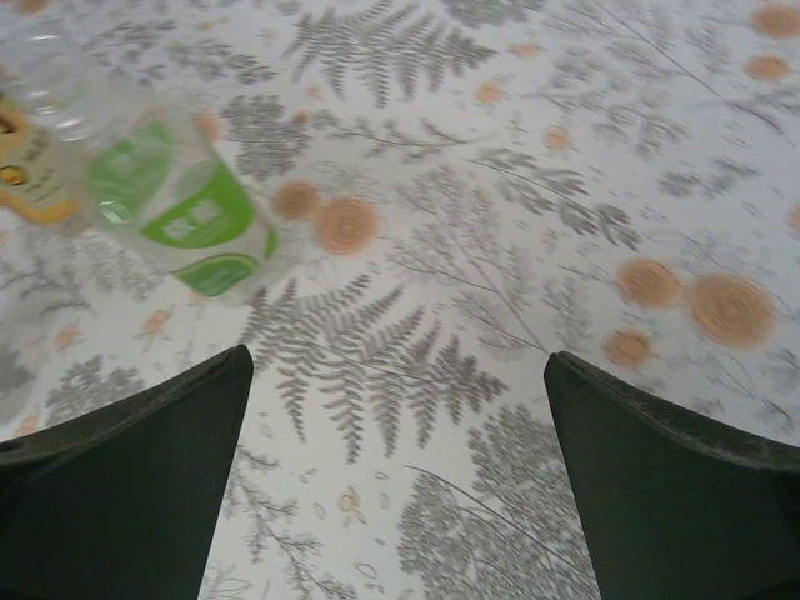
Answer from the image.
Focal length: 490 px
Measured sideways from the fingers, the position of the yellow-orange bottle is 8.6 inches left.
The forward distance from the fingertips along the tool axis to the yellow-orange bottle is 6.3 inches.
